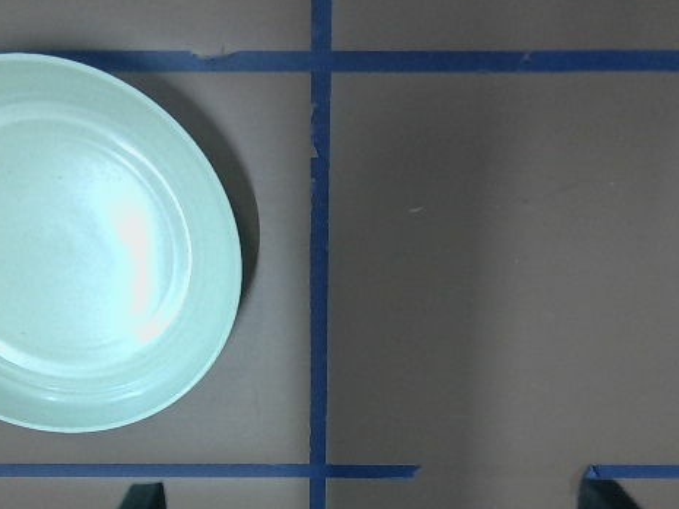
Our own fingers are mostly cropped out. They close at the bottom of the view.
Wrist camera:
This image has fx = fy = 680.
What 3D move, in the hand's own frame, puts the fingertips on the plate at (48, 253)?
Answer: Left by 0.161 metres; up by 0.037 metres; forward by 0.213 metres.
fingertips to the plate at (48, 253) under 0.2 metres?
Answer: No.
